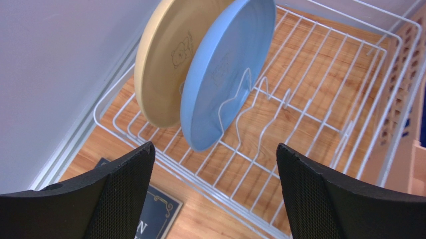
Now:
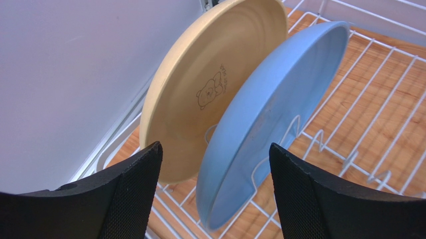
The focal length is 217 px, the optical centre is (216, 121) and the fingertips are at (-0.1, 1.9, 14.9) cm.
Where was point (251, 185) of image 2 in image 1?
[219, 129]
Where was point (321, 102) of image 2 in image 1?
[265, 64]
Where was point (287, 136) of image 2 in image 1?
[240, 89]
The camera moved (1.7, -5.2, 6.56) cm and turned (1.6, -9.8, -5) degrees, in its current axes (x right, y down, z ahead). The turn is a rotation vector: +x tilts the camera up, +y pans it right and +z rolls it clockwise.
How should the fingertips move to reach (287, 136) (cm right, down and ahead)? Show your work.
In image 1: (240, 89)
Lens distortion: small
With the camera's turn undone = (240, 89) rotated by (-1.6, 9.8, 5) degrees = (281, 98)
Parallax in y = 98 − 136 = -38 px
Pixels from centre = 98 − 121 = -23 px
Depth = (focal length × move down − pixels from centre × move ahead) ÷ parallax = (217 × (-5.2) − (-23) × 6.56) ÷ (-38) = (-1128.4 − (-150.88)) ÷ (-38) = -977.52 ÷ (-38) = 25.7 cm
Right of the camera = (x − centre x) × depth ÷ focal length = (287 − 216) × 25.7 ÷ 217 = 8.4 cm
Down from the camera = (y − centre y) × depth ÷ focal length = (136 − 121) × 25.7 ÷ 217 = 1.8 cm
Offset = (right, down, depth) − fingertips = (8.4, 1.8, 25.7) − (-0.1, 1.9, 14.9) = (8.5, -0.1, 10.8) cm
Between the fingers? no
